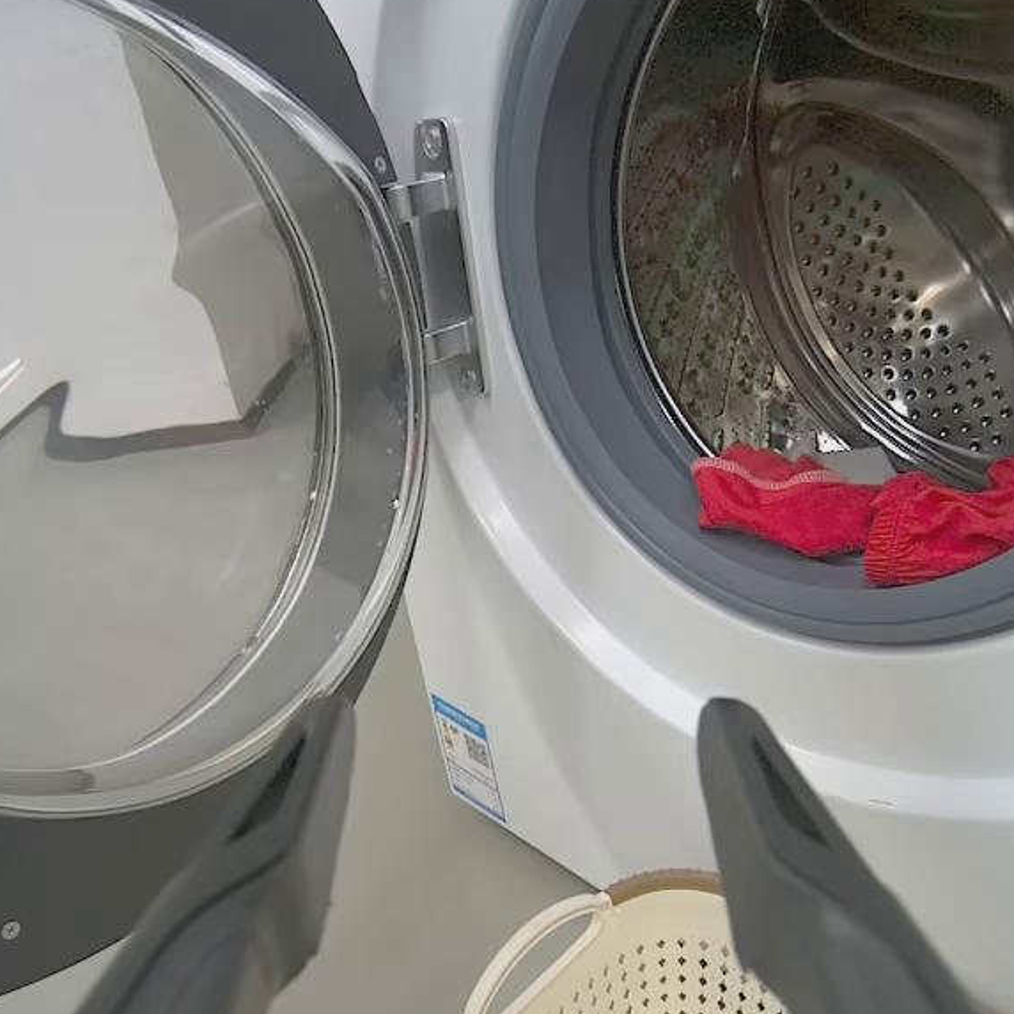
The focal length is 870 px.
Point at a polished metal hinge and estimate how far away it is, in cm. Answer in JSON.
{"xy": [424, 199], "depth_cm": 44.2}
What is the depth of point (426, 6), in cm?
40.2
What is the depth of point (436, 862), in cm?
69.6
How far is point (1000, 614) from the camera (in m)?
0.334
